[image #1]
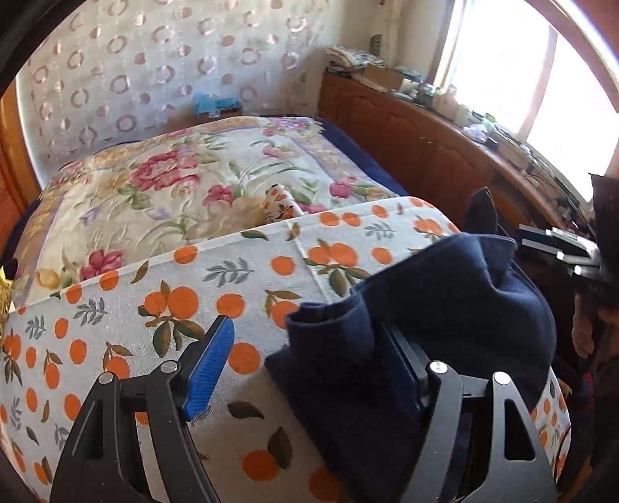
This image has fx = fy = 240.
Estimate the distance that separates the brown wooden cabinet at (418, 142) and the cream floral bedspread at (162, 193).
52.0 inches
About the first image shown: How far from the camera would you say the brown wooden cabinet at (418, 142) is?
46.0 inches
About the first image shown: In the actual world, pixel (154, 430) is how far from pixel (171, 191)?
27.7 inches
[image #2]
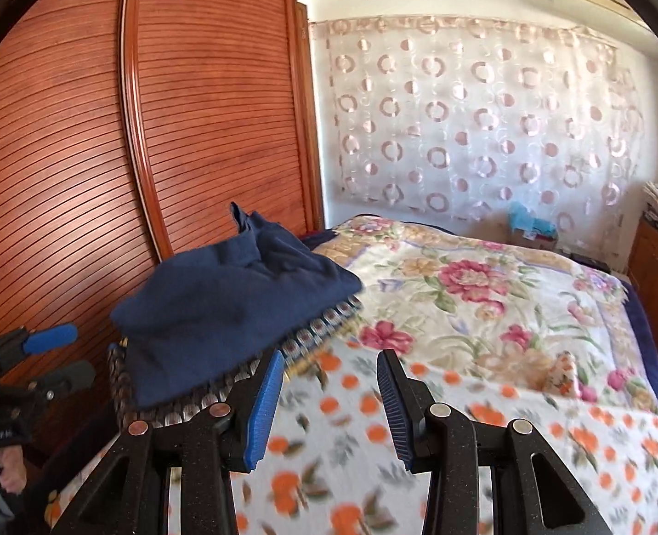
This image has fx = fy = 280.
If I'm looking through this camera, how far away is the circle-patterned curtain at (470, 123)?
60.9 inches
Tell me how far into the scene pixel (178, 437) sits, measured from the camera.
2.5 inches
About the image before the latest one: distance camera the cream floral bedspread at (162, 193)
23.5 inches
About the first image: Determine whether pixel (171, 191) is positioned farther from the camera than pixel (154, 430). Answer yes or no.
yes
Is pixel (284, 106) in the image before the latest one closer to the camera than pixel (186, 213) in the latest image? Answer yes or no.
no
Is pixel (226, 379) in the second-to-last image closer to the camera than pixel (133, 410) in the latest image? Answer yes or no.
yes
